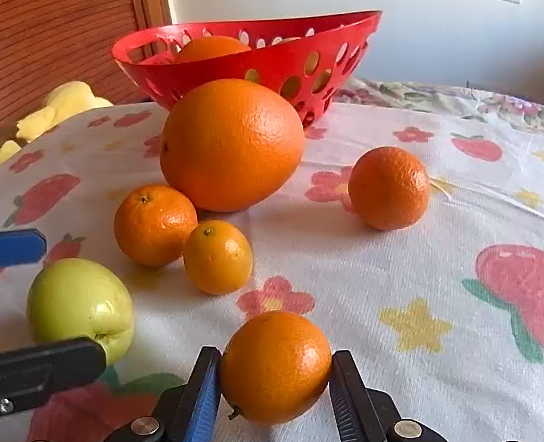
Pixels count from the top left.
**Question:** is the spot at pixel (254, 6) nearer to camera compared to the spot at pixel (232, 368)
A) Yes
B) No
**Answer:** B

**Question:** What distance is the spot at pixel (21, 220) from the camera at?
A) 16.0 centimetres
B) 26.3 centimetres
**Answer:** B

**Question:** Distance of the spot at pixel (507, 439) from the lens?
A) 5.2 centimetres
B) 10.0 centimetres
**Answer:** B

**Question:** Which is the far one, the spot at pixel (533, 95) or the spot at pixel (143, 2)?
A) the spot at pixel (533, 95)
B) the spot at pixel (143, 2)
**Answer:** A

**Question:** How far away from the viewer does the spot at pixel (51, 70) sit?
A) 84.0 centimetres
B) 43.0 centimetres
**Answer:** A

